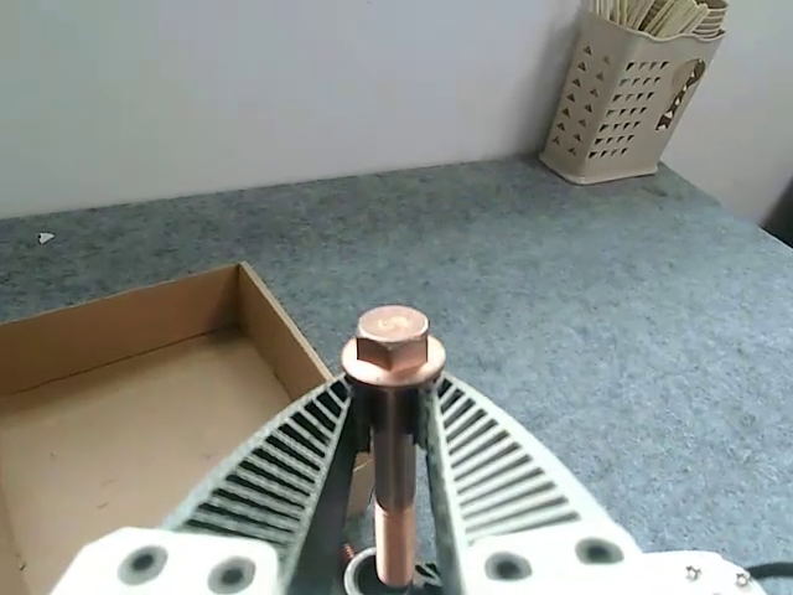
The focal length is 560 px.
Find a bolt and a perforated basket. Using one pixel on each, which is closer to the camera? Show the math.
Bolt: pixel (393, 341), depth ≈ 11.5 cm
Perforated basket: pixel (626, 93), depth ≈ 57.4 cm
Comparison: 11.5 < 57.4
Closer to the camera: bolt
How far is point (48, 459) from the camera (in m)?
0.28
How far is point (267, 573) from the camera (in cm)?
7.1
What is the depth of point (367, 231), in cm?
48.0
